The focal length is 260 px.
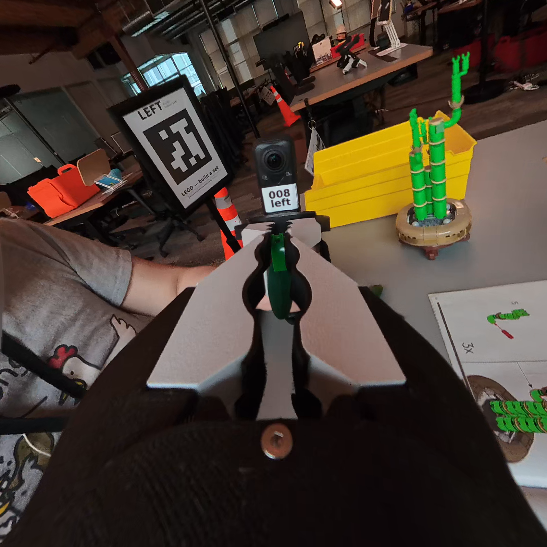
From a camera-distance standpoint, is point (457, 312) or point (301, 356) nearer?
point (301, 356)

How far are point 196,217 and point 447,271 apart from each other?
2946 mm

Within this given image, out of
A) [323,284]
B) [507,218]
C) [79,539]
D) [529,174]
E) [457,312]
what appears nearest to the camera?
[79,539]

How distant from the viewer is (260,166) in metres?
0.275

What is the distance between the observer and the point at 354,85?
133.9cm

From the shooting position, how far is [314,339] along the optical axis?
7.6cm

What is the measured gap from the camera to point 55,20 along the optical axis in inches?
183.11

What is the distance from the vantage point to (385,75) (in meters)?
1.310

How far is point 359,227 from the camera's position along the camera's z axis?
1.687ft

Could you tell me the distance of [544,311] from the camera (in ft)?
0.906

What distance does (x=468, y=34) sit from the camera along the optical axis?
121.70 inches

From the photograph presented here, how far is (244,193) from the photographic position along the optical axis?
3045 mm

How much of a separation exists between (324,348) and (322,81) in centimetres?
221.7

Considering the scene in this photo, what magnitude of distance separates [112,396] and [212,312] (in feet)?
0.107

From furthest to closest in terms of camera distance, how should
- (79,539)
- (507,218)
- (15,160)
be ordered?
(15,160) > (507,218) > (79,539)

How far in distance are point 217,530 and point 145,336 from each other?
0.168ft

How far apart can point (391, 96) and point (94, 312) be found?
4.630m

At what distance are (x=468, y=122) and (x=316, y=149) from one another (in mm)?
1704

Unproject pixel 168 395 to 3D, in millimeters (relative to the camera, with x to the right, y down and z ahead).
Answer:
(-25, 29, 65)

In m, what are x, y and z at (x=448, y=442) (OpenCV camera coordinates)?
(0.036, 0.034, 0.054)

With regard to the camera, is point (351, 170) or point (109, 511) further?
point (351, 170)

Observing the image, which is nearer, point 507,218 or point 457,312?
point 457,312

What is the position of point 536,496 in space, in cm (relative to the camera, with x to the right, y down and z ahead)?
(19.2, 16.2, 19.5)
